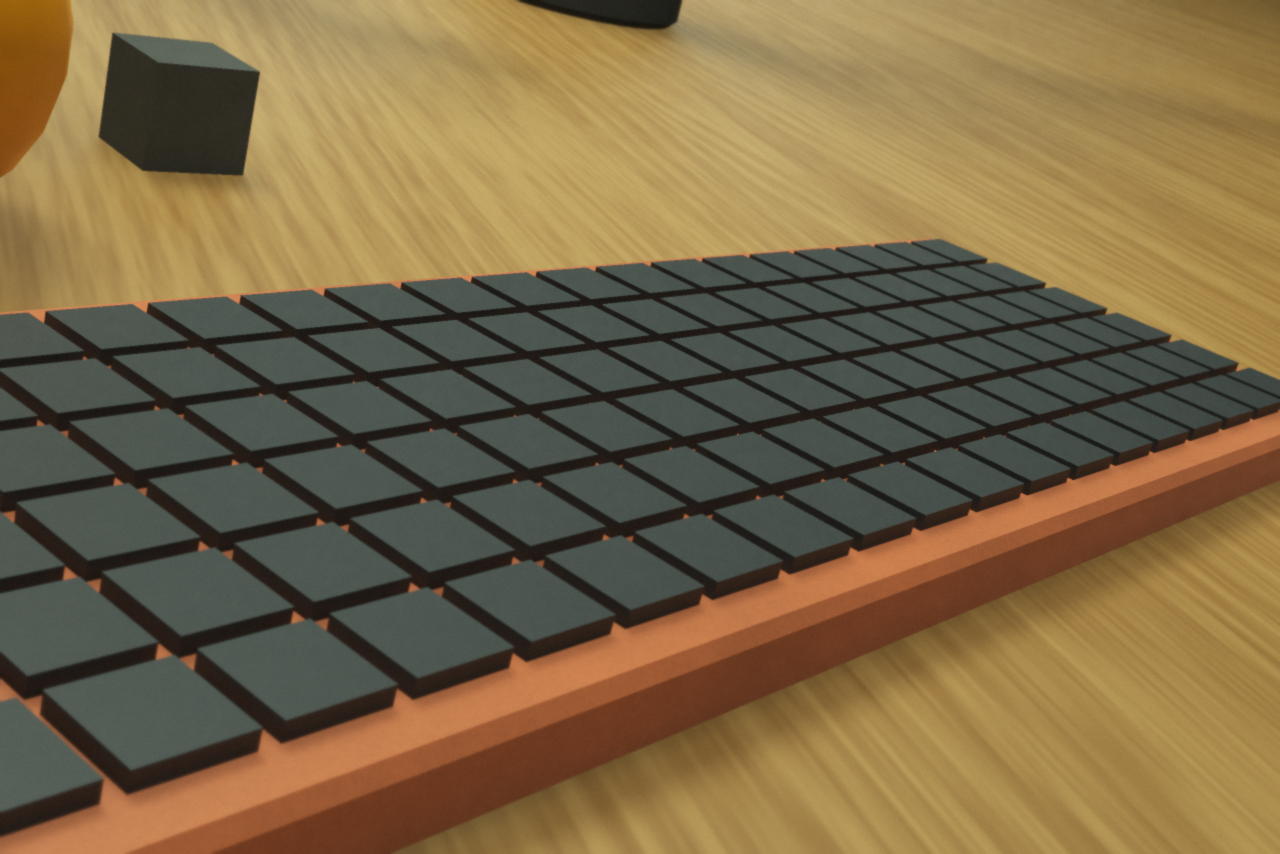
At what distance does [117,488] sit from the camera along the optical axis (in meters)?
0.221

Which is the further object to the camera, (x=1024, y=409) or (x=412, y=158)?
(x=412, y=158)

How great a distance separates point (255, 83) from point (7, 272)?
0.368ft

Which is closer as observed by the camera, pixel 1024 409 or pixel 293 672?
pixel 293 672

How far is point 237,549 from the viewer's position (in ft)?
0.703

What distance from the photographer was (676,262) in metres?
0.391

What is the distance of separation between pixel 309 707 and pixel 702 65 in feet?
2.107

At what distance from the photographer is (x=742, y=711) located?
0.241 metres

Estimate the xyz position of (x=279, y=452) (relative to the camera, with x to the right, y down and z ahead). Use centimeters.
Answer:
(-5.2, 0.4, 24.5)

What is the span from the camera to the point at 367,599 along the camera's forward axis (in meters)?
0.213

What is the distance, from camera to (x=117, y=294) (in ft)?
1.094

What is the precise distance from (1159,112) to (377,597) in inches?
37.75

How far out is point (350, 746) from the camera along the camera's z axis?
0.606 feet

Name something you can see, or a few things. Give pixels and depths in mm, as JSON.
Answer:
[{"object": "keyboard", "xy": [536, 520], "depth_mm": 243}]

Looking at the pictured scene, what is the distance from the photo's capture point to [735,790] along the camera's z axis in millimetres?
222

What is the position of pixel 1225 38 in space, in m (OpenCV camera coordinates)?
(0.666, -0.442, 1.937)

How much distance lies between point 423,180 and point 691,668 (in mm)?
276
